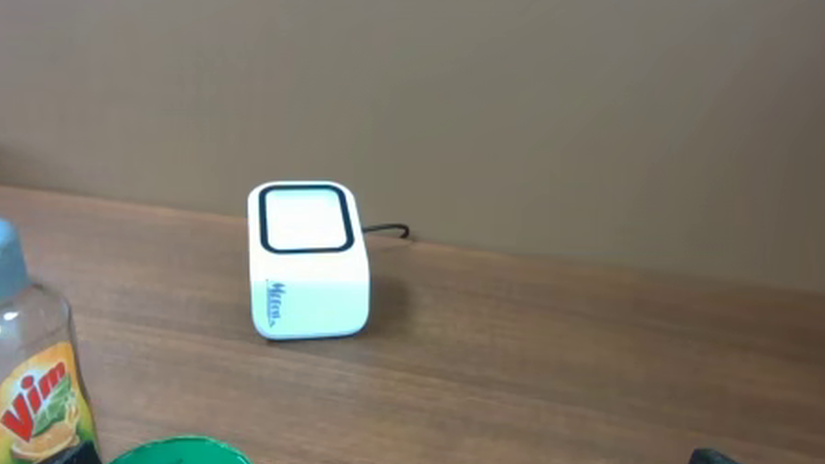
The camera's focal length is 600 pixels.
1. Width of the white scanner please. A rough figure will do.
9 cm
2. what depth is the white scanner at
A rough figure will do.
45 cm
